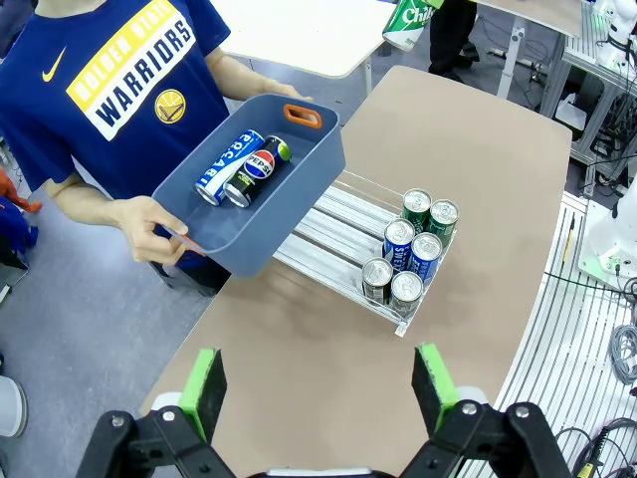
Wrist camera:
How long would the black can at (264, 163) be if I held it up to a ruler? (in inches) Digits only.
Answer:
5.2
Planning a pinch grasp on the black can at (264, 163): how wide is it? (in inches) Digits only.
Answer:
2.0
